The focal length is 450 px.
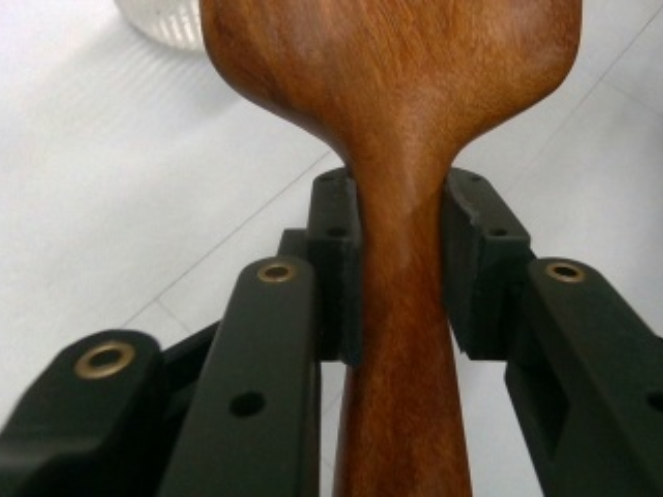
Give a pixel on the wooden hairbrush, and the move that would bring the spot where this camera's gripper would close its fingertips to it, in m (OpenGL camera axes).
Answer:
(394, 125), offset (-0.001, 0.020, 0.019)

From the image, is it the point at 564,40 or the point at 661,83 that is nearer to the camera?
the point at 564,40

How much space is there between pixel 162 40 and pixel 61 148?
9.0 centimetres

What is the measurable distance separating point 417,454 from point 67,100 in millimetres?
275

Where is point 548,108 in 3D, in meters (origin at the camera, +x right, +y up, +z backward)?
(0.143, 0.092, -0.285)

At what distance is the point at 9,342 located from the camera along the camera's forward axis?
20.4 centimetres

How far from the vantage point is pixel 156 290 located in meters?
0.217

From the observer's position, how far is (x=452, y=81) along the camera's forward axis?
0.087 metres

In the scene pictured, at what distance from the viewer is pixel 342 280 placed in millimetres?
81

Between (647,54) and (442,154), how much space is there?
1.099 feet

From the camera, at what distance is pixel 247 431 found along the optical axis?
0.165ft

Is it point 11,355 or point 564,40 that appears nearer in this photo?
point 564,40

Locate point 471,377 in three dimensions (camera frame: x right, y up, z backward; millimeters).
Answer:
(65, -60, -205)

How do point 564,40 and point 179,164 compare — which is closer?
point 564,40

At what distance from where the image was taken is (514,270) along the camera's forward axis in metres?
0.079

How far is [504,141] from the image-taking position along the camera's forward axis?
0.270 m

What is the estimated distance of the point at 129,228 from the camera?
231mm

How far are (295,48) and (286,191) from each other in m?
0.163
